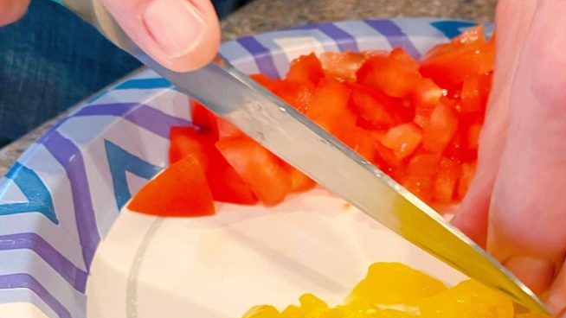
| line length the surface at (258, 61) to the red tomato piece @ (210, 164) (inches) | 1.9 |
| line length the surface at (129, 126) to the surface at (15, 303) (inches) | 3.4 |
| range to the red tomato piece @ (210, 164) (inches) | 14.9 |
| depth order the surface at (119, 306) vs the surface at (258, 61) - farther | surface at (258, 61) |
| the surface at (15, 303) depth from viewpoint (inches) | 12.2 |
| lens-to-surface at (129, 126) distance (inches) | 15.0 |
